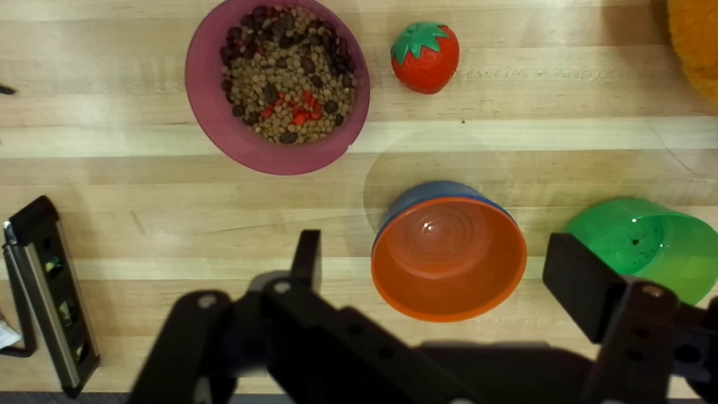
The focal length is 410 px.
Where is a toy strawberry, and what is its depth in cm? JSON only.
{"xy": [427, 58], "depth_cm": 25.9}
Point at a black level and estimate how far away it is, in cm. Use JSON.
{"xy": [55, 314], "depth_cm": 38.6}
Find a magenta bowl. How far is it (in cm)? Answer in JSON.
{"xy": [204, 95], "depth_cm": 28.2}
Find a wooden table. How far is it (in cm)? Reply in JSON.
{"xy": [169, 224], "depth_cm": 37.5}
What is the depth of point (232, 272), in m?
0.40
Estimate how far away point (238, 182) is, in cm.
35.1
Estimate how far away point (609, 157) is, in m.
0.33
